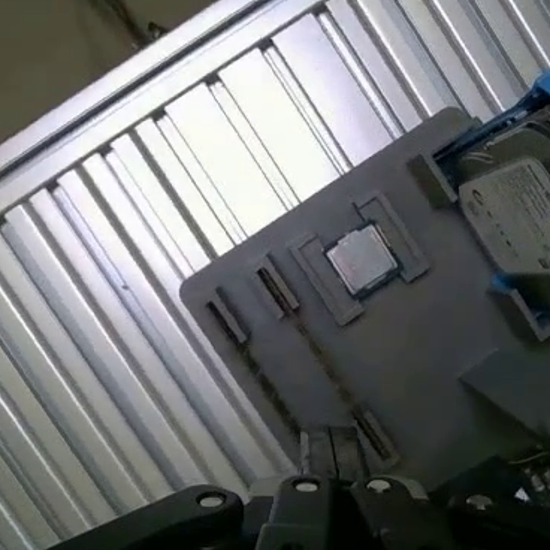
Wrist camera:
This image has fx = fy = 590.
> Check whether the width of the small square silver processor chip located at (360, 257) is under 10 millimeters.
No.
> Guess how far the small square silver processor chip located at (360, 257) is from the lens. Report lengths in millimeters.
348 millimeters.
